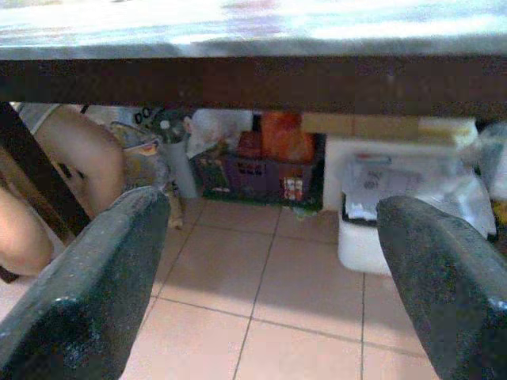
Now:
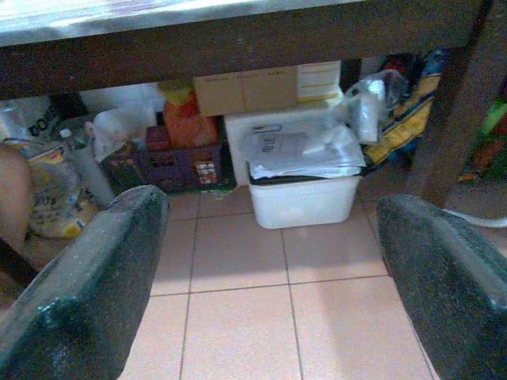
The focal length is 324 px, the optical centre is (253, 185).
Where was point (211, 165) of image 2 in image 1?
[300, 183]
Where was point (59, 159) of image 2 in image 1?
[152, 152]
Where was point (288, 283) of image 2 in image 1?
[361, 341]
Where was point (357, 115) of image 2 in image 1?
[494, 164]
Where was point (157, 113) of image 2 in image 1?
[254, 117]
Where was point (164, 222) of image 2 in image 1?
on the gripper
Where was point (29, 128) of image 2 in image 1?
[135, 115]
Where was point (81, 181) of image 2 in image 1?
[170, 174]
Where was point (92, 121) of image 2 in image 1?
[191, 117]
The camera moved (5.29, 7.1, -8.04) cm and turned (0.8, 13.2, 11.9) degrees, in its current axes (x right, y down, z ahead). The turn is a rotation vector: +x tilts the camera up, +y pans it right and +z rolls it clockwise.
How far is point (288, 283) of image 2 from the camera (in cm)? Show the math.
Same point in image 1: (361, 341)
Lens distortion: small
Without the rotation = (361, 341) rotated by (-0.8, -13.2, -11.9) degrees = (312, 321)
Shift in y = 321 - 283 = 38 px
Pixels from centre = 321 - 185 = 136 px
Depth = (focal length * move down - pixels from centre * move ahead) / shift = (324 * 7.1 - 136 * (-8.04)) / 38 = (2300.4 - (-1093.44)) / 38 = 3393.84 / 38 = 89.3 cm
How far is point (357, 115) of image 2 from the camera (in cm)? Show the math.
Same point in image 1: (494, 164)
Lens distortion: small
Without the rotation = (494, 164) rotated by (-0.8, -13.2, -11.9) degrees = (386, 135)
Shift in x = 386 - 357 = 29 px
Pixels from centre = 386 - 253 = 133 px
Depth = (focal length * move right - pixels from centre * move ahead) / shift = (324 * 5.29 - 133 * (-8.04)) / 29 = (1713.96 - (-1069.32)) / 29 = 2783.28 / 29 = 96.0 cm
